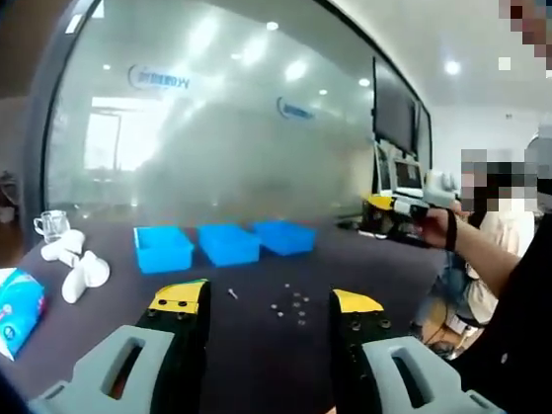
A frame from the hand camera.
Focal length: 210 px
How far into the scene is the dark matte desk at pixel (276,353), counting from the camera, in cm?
21.7 cm
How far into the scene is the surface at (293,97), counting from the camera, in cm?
90.9 cm
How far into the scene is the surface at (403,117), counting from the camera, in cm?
93.2 cm
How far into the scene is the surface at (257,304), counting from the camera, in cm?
33.5 cm
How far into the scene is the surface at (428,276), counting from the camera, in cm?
42.1 cm
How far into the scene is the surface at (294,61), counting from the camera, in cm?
88.1 cm
